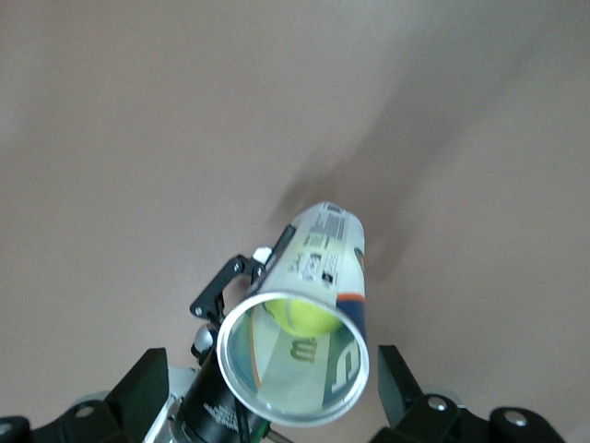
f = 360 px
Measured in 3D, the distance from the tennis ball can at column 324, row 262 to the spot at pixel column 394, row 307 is 23.3 cm.
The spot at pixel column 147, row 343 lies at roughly 48.5 cm from the camera.
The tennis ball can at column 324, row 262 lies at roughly 21.6 cm from the camera.
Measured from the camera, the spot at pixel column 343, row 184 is 37.9 cm away.
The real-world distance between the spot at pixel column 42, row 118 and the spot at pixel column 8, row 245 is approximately 18.5 cm.
